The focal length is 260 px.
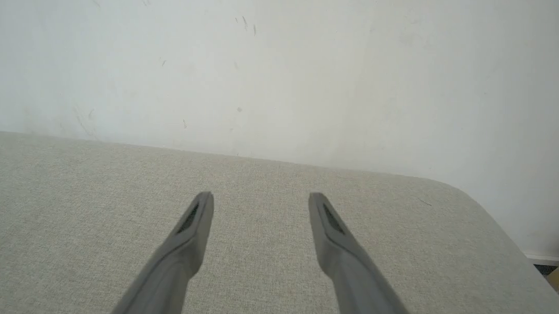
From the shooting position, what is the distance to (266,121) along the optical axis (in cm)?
55.7

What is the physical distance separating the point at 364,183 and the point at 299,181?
0.364 feet

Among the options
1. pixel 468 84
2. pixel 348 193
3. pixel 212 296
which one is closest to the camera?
pixel 212 296

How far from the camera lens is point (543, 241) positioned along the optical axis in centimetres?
68.8

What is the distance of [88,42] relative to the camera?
482 millimetres

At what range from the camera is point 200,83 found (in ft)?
1.70

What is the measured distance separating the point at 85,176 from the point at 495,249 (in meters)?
0.57

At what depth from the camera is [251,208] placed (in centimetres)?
32.7

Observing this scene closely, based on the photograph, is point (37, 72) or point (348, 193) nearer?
point (348, 193)

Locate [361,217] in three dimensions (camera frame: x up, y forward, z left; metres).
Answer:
(-0.081, 0.347, -0.108)

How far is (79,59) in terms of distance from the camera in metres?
0.50

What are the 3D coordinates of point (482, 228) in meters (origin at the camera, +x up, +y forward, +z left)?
(-0.103, 0.378, -0.293)

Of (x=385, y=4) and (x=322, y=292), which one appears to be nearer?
(x=322, y=292)

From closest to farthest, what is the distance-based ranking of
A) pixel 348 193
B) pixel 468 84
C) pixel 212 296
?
pixel 212 296 < pixel 348 193 < pixel 468 84

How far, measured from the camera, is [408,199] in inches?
16.05

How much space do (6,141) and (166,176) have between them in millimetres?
341

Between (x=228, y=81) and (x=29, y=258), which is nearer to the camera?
(x=29, y=258)

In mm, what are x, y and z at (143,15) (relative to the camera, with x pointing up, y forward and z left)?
(260, 453, 250)

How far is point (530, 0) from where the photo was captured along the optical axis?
0.40 m

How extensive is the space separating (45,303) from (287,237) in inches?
9.14

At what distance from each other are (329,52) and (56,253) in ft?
1.59

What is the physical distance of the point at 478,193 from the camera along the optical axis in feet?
2.04

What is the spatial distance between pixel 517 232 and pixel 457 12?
1.993ft
